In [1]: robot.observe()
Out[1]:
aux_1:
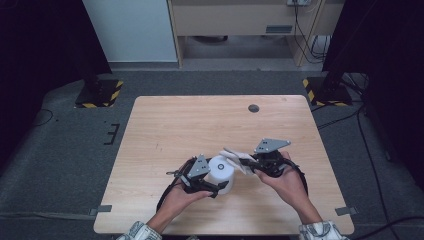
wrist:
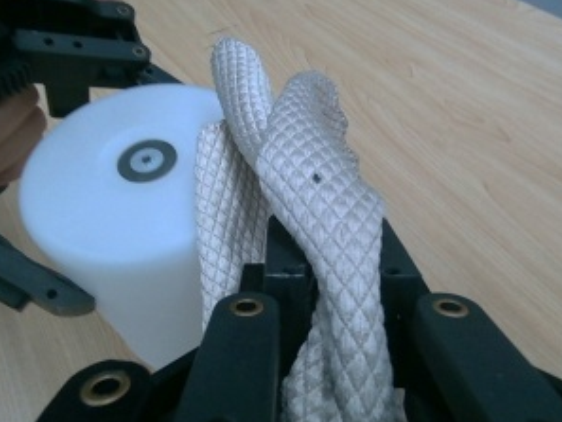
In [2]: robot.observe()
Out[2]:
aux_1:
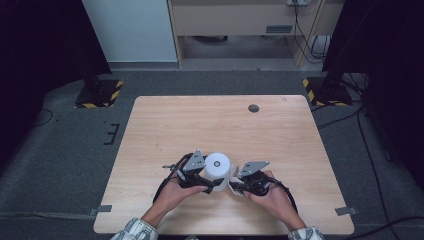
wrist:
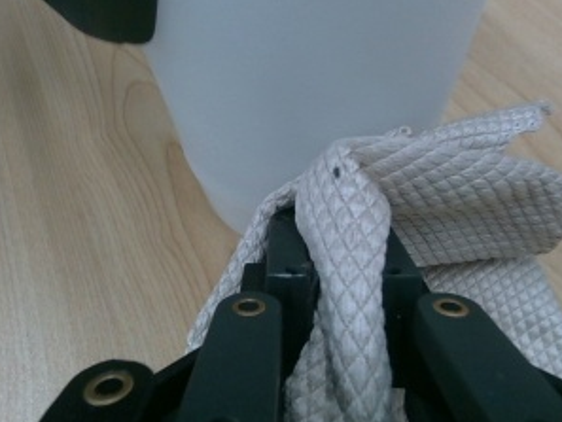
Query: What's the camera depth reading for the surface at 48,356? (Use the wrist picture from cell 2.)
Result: 5.1 in
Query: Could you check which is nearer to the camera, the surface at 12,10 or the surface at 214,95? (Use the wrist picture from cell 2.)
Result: The surface at 214,95
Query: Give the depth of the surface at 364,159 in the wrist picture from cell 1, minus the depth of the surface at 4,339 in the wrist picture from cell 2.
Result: 6.4 in
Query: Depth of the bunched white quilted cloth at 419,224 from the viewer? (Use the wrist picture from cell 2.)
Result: 3.8 in
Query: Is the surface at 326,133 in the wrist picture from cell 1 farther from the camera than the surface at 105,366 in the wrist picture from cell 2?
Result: Yep
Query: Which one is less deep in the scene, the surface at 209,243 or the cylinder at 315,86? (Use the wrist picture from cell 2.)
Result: The cylinder at 315,86
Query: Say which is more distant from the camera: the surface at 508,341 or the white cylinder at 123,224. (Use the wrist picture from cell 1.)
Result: The white cylinder at 123,224
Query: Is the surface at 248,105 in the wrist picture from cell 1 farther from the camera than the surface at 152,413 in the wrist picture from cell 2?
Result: Yep
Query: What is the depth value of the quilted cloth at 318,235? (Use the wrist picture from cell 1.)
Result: 3.2 in
